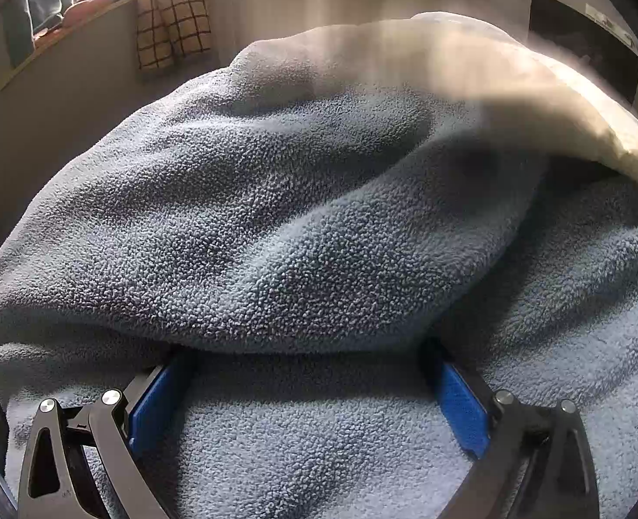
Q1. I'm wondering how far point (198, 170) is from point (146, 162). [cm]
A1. About 15.9 cm

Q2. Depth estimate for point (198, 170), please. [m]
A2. About 0.505 m

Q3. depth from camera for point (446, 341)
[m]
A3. About 0.421 m

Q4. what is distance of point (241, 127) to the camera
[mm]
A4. About 564 mm

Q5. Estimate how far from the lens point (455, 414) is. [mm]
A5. About 322 mm

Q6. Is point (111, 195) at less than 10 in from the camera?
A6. No

